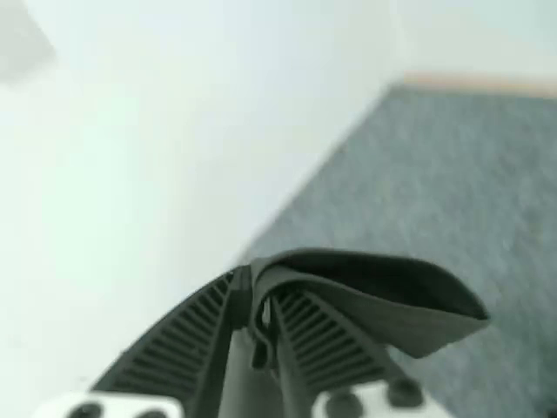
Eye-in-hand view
### Tell me how far it is between the point at (x=247, y=278) and the point at (x=408, y=104). Give it in inches. Digits only.
25.6

### Does the white wall at (x=130, y=131) appear deeper in the image than the point at (x=36, y=63)? Write 1 for yes and 0 for no.
1

### what is distance of the point at (x=408, y=104) to the camera
Give it in inches. Digits only.
27.3

